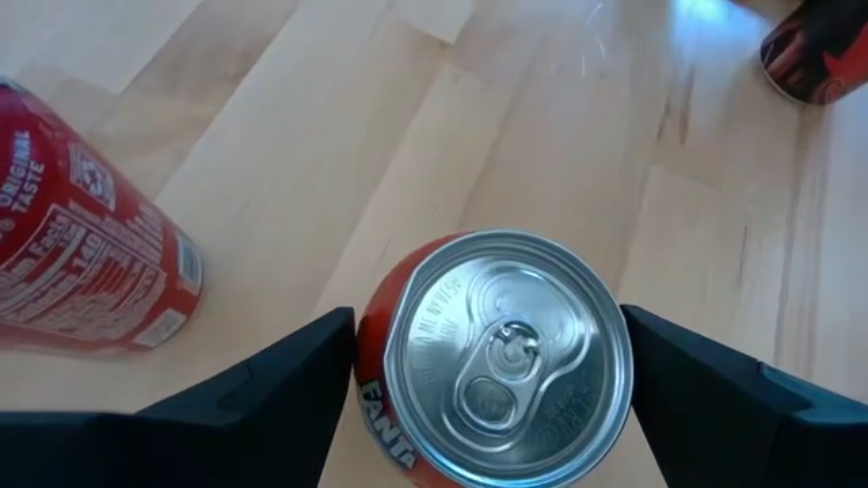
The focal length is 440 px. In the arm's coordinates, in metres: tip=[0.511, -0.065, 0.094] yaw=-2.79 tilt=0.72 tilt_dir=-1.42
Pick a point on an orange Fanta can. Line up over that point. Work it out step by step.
Orange Fanta can: at (509, 359)
Where the gripper would land: (478, 325)
Gap right in the image ≈ 0.004 m
Gap up in the image ≈ -0.010 m
Image right, in the arm's axes = (cos(yaw), sin(yaw)) = (cos(-2.79), sin(-2.79)) = (-0.939, -0.344)
Image up, in the arm's axes = (-sin(yaw), cos(yaw)) = (0.344, -0.939)
Move = gap right * image right + gap up * image up = 0.004 * (-0.939, -0.344) + (-0.010) * (0.344, -0.939) = (-0.007, 0.008) m
Goal = tip + move = (0.511, -0.065) + (-0.007, 0.008) = (0.504, -0.057) m
Length of the move = sqrt((-0.007)^2 + 0.008^2) = 0.011 m
Lined up already (within 0.02 m)? 0.011 < 0.02, so yes
